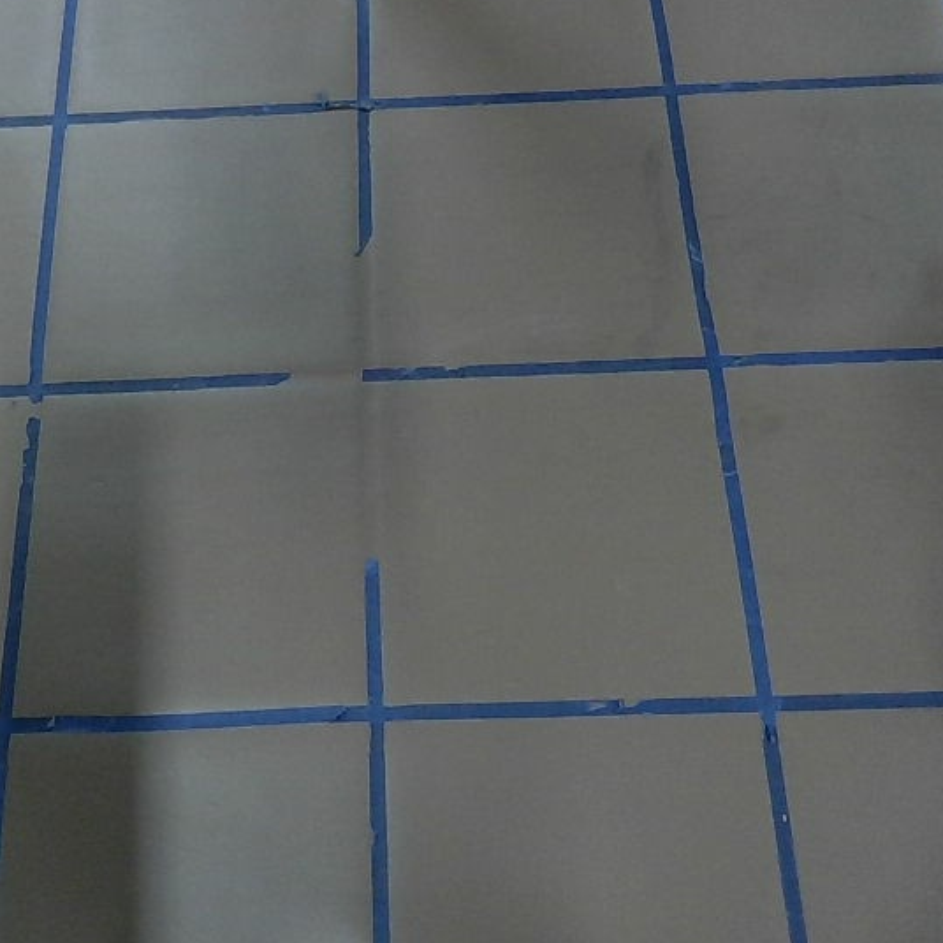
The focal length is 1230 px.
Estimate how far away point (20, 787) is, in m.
0.78
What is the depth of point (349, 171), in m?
0.95
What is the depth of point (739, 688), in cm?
77.9
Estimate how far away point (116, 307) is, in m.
0.92
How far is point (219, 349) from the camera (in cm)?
90.1
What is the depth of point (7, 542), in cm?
84.6
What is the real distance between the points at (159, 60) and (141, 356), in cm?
26.9
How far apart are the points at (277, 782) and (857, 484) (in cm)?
43.4
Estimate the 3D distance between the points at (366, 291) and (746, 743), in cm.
40.3
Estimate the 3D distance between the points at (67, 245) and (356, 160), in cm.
23.2
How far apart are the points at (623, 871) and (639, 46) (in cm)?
62.4
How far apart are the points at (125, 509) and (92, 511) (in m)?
0.02
